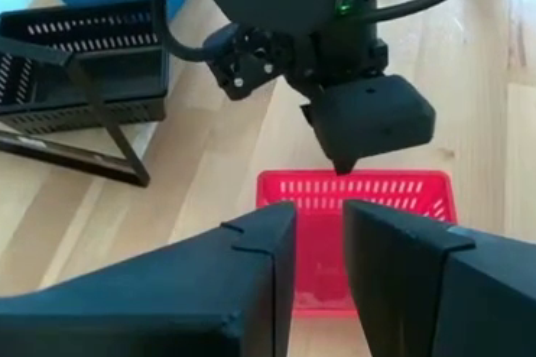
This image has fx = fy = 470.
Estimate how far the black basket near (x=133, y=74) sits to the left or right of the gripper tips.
Left: 147 mm.
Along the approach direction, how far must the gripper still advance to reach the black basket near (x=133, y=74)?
364 mm.
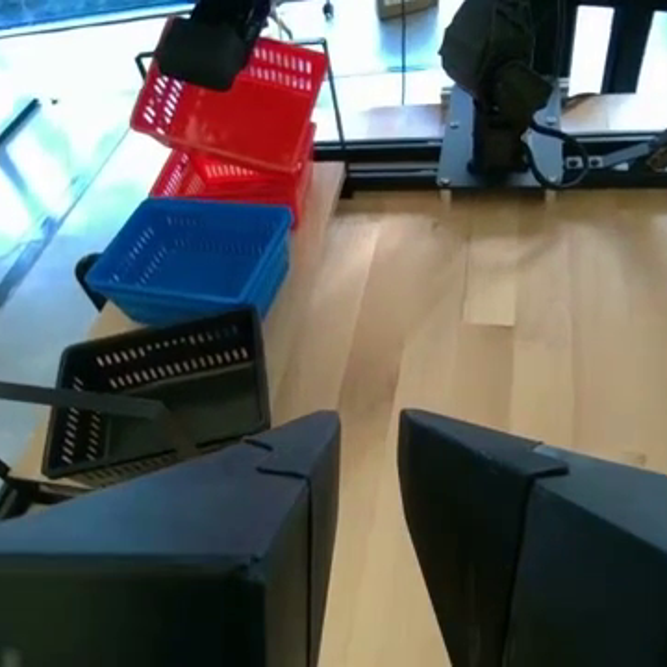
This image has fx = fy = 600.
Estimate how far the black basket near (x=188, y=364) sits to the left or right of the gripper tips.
Left: 115 mm.
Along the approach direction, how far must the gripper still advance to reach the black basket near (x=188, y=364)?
365 mm.
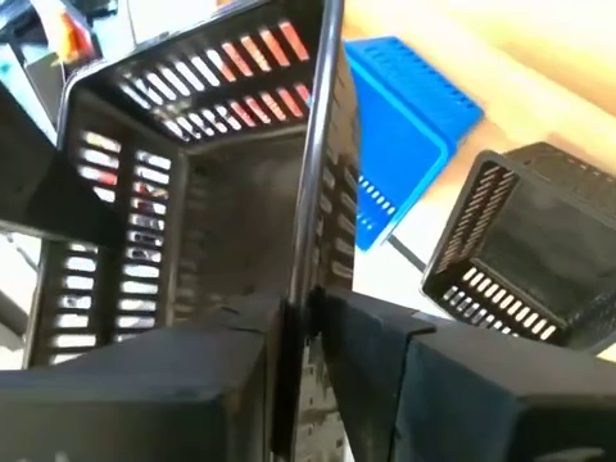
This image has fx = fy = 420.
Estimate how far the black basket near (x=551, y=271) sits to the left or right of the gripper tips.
Right: 226 mm.
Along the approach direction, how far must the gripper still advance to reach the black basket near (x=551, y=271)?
212 mm.
